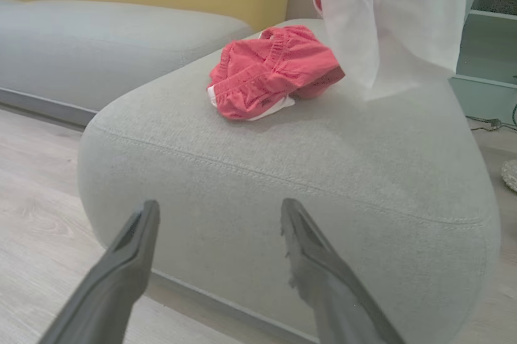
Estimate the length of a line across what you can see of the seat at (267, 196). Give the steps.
Real span ≈ 56.7 cm
Opposite edges: (77, 173), (500, 225)
Span in the image = √((500 − 77)² + (225 − 173)²) = 426 px
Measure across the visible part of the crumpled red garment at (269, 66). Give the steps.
Real span ≈ 9.8 cm
Opposite edges: (258, 37), (285, 107)
Span in the image = √((285 − 258)² + (107 − 37)²) = 75 px
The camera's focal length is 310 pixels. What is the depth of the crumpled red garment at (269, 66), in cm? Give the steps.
Distance = focal length × real span / span in the image = 310 × 9.8 / 75 = 40.5 cm
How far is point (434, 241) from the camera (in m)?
0.312
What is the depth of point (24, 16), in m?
1.135
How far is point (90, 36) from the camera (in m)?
0.945
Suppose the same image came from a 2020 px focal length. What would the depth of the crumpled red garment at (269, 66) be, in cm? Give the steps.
Distance = focal length × real span / span in the image = 2020 × 9.8 / 75 = 263.9 cm
